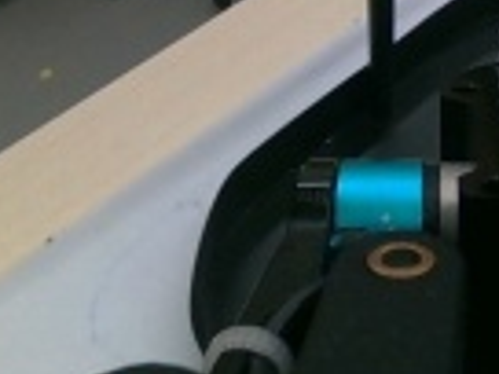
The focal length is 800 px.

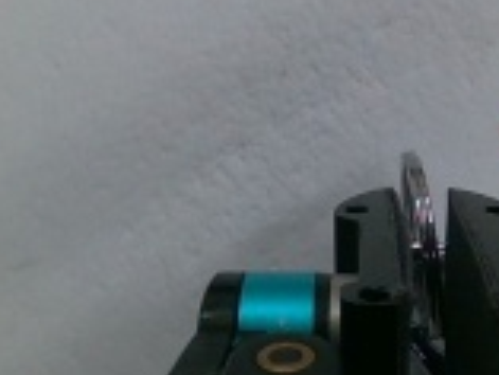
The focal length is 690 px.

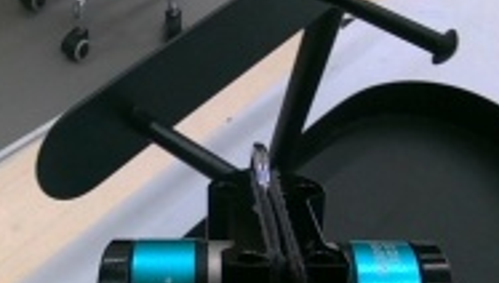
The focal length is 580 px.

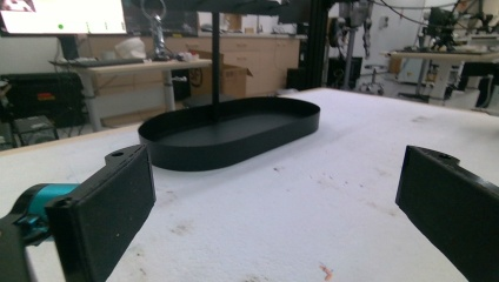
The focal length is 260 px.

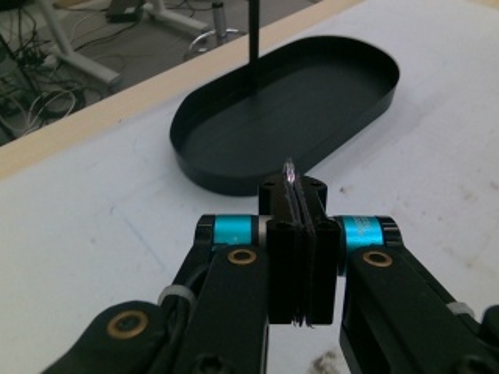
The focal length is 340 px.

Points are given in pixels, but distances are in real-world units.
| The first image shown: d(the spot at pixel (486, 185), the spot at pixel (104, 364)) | 0.288 m |
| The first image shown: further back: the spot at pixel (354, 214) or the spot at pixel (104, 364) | the spot at pixel (104, 364) |
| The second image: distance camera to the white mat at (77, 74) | 0.133 m |
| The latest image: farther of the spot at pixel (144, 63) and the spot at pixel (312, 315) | the spot at pixel (144, 63) |
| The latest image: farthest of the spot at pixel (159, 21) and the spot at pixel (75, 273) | the spot at pixel (159, 21) |
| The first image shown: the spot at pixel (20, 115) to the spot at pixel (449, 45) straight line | 1.080 m |
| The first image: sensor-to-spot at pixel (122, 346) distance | 0.355 m |
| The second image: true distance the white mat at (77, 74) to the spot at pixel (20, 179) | 0.022 m |
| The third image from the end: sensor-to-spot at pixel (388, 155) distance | 0.360 m |
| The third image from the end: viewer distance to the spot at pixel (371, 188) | 0.344 m |
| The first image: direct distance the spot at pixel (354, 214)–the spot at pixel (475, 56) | 0.352 m |
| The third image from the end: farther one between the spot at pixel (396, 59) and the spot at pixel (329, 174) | the spot at pixel (396, 59) |
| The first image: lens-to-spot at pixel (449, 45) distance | 0.419 m |
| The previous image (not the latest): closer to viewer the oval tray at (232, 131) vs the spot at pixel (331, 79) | the oval tray at (232, 131) |
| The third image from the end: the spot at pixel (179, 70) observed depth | 0.131 m |
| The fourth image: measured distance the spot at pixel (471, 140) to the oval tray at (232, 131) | 0.358 m |
